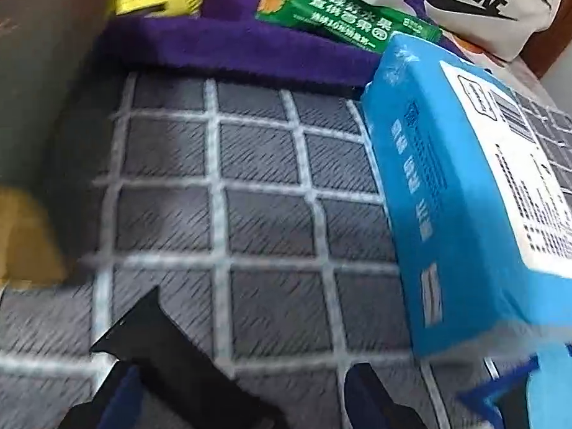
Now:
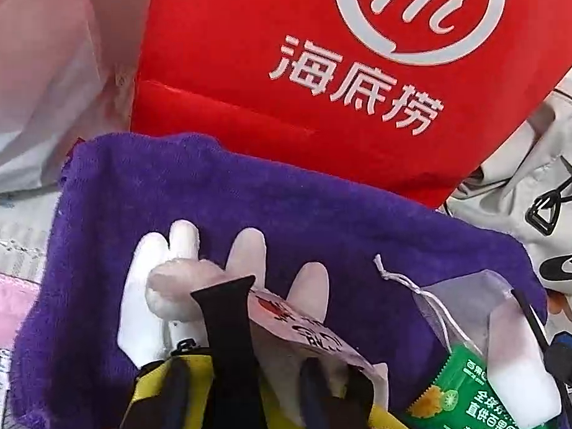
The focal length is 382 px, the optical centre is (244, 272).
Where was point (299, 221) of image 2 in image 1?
out of view
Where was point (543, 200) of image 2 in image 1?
out of view
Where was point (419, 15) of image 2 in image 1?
out of view
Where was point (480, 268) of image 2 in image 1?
out of view
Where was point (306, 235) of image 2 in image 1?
out of view
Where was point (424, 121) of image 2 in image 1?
out of view
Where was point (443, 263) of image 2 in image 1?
out of view
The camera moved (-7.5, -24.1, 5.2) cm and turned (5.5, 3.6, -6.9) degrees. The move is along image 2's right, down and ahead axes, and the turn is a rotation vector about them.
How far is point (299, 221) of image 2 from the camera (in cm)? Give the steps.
In image 1: out of view, so can't triangulate
Estimated depth ~ 21.5 cm
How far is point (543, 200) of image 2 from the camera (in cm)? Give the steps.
In image 1: out of view, so can't triangulate
Estimated depth ~ 24.0 cm
